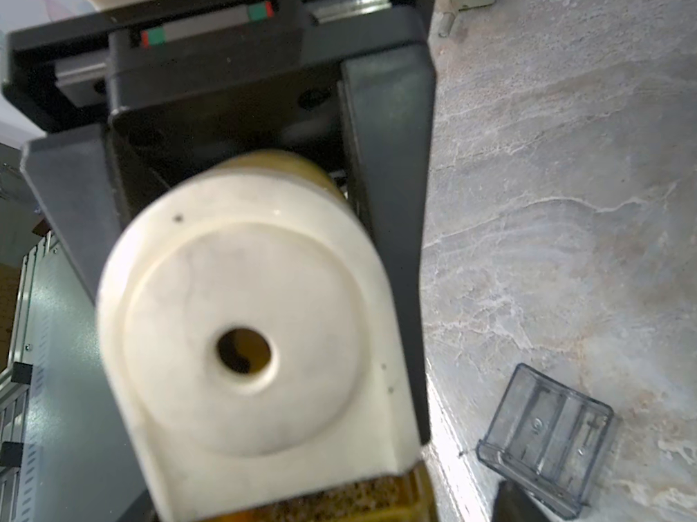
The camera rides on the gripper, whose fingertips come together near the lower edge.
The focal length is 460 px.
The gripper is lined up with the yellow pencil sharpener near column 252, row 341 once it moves 1.4 cm to the left and 4.3 cm up.
